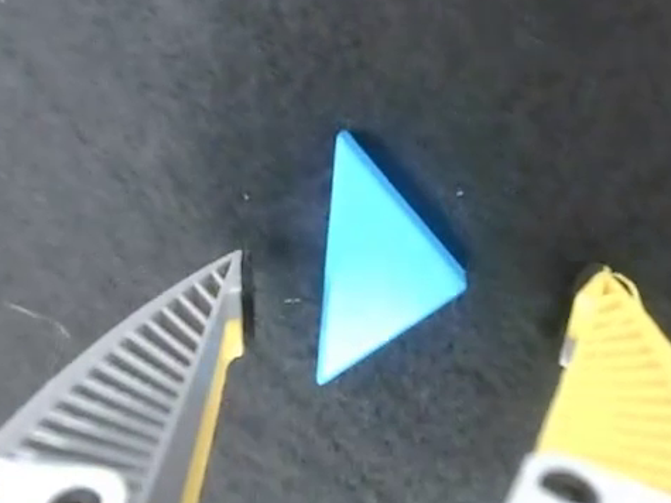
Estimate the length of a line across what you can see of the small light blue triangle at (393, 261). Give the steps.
Real size ≈ 2.4 cm
Endpoints: (325, 257), (464, 267)
Size in pixels = √((464 − 325)² + (267 − 257)²) = 139 px
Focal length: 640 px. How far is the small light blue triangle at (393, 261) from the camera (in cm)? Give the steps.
Distance = focal length × real size / size in pixels = 640 × 2.4 / 139 = 11.1 cm
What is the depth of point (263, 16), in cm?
11.1
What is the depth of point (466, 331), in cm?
11.7
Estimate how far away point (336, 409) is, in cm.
12.8
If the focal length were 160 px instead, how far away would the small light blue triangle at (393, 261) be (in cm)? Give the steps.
Distance = focal length × real size / size in pixels = 160 × 2.4 / 139 = 2.8 cm
